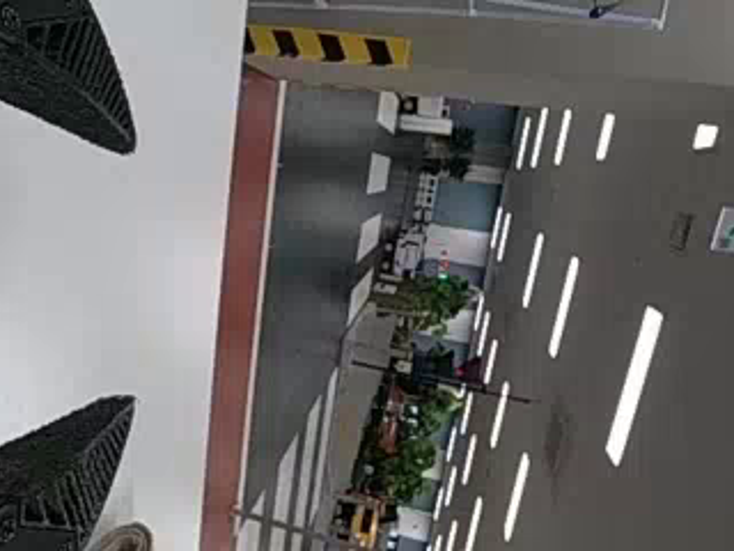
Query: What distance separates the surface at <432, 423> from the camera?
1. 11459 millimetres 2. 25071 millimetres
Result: 1
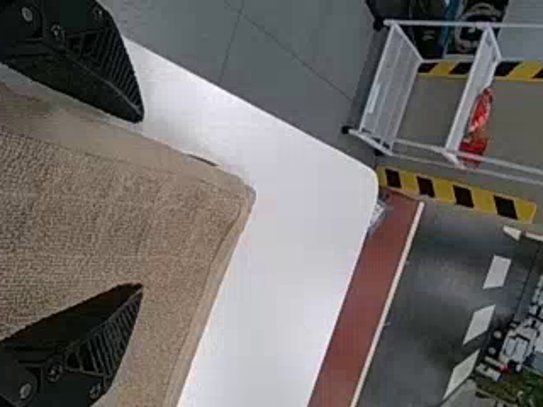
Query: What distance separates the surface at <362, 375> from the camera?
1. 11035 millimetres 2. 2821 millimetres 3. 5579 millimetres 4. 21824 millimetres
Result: 2
